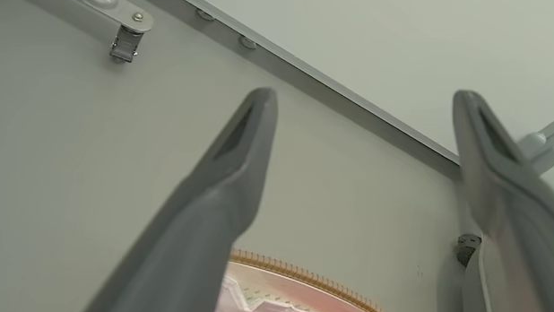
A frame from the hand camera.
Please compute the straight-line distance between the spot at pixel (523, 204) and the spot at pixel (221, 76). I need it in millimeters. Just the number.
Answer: 746
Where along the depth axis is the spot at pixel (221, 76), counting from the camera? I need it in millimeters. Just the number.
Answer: 785
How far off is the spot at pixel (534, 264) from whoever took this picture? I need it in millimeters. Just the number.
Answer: 61
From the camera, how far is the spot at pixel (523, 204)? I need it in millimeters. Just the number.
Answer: 67
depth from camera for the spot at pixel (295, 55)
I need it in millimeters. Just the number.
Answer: 785
